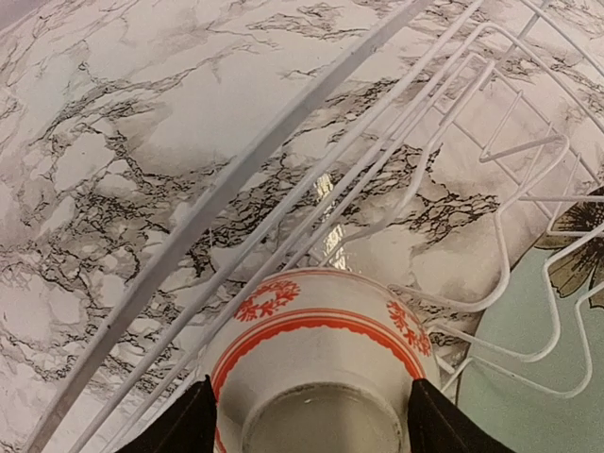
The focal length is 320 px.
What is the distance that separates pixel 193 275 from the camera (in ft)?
0.570

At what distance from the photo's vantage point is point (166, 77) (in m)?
0.195

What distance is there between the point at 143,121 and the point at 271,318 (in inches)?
6.60

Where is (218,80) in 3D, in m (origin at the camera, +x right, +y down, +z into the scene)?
(-0.061, -0.103, 0.193)

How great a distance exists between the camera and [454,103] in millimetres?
190

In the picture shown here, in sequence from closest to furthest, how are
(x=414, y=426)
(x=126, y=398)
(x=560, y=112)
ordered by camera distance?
(x=414, y=426), (x=126, y=398), (x=560, y=112)

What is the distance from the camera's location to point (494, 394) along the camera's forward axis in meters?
0.116

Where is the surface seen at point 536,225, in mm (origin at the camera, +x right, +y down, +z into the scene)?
(154, -5, 177)

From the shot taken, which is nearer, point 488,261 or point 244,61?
point 488,261

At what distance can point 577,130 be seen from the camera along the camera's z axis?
0.621ft

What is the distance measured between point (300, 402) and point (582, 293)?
0.148 meters

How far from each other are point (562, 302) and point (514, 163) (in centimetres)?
10.2

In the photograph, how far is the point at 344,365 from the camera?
0.088 meters

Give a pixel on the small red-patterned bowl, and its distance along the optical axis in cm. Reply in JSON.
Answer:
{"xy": [316, 377], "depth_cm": 8.3}

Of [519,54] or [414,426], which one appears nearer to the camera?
[414,426]

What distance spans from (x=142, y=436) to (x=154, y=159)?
0.556 feet

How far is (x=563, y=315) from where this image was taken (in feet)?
0.388

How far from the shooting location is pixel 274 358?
0.092 metres
